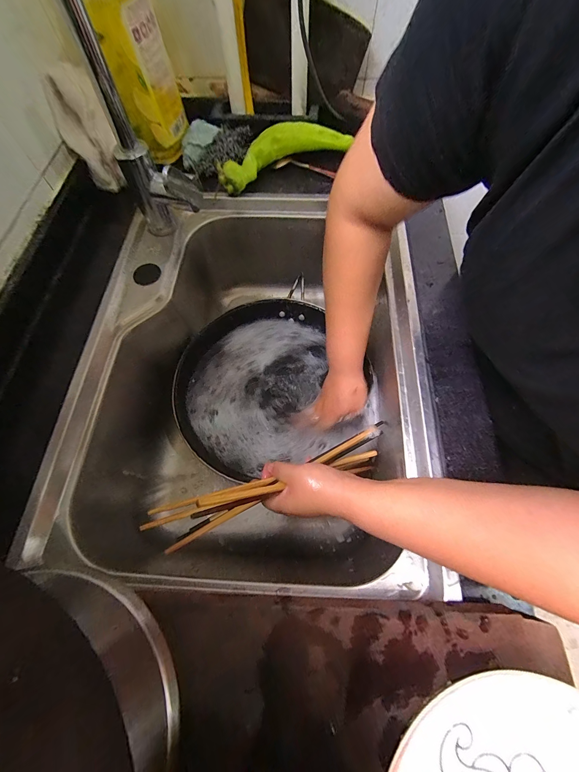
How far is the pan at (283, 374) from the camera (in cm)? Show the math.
Edges: (196, 456), (369, 362)
Real span parallel to the image plane ≈ 32.9 cm
Span in pixels = √((369 − 196)² + (456 − 362)²) = 197 px
Focal length ≈ 300 px
Depth = focal length × real span ÷ span in pixels = 300 × 32.9 ÷ 197 = 50.1 cm
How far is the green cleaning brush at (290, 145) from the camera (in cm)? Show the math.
Edges: (223, 187), (352, 135)
Real span parallel to the image plane ≈ 23.1 cm
Span in pixels = √((352 − 223)² + (187 − 135)²) = 139 px
Depth = focal length × real span ÷ span in pixels = 300 × 23.1 ÷ 139 = 49.9 cm
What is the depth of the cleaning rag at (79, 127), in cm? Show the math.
Edges: (58, 63), (114, 192)
Real span parallel to the image plane ≈ 21.3 cm
Span in pixels = √((114 − 58)² + (192 − 63)²) = 141 px
Depth = focal length × real span ÷ span in pixels = 300 × 21.3 ÷ 141 = 45.3 cm
